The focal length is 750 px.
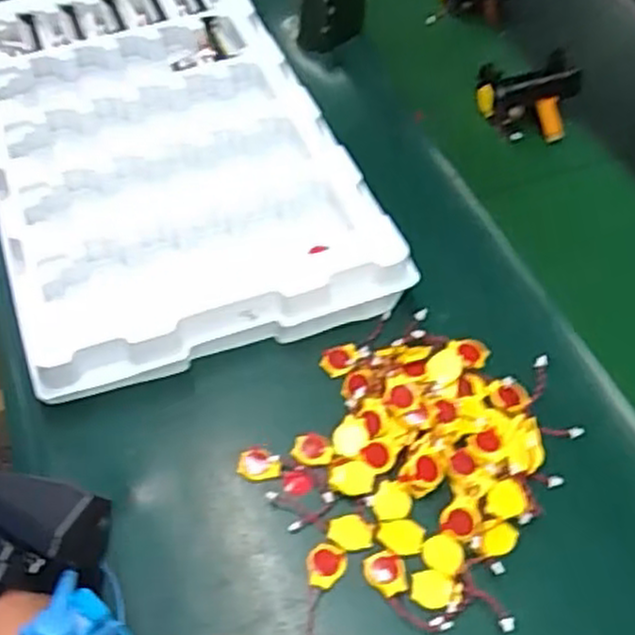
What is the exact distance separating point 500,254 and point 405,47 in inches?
9.73

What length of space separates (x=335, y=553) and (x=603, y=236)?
0.332 metres

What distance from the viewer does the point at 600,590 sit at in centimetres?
39.2

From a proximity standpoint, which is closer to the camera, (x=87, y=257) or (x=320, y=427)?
(x=320, y=427)

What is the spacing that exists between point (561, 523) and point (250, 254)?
25.9cm

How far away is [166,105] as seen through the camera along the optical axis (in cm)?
62.3

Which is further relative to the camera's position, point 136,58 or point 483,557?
point 136,58

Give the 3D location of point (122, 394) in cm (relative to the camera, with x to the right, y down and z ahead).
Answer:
(-12.7, 5.0, 47.8)

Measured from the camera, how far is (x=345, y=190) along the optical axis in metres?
0.536

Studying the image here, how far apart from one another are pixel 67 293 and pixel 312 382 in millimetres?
174

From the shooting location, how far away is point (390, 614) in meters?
0.385

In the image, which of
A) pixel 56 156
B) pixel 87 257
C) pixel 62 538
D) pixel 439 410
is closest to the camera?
pixel 62 538

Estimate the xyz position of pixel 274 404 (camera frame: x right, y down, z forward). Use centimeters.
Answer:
(-2.7, 5.5, 47.0)

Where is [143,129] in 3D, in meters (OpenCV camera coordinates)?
(-0.141, -0.151, 0.611)

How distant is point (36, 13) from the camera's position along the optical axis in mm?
703

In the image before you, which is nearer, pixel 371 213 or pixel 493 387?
pixel 493 387

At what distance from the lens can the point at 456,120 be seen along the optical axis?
0.682 meters

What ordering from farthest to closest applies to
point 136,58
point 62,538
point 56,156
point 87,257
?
point 136,58 > point 56,156 > point 87,257 > point 62,538

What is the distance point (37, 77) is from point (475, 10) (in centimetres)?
41.1

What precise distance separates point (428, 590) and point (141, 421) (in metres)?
0.201

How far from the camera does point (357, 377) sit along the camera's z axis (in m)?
0.470

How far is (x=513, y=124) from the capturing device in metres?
0.640

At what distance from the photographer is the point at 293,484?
43.2cm
